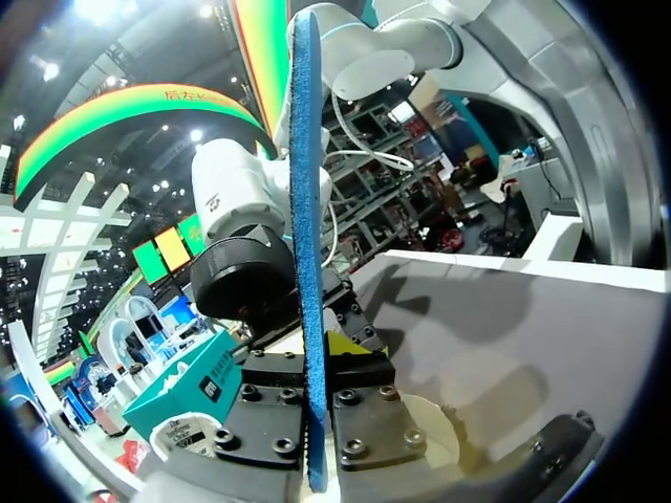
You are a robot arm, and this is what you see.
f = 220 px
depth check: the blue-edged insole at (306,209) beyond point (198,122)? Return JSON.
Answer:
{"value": false}
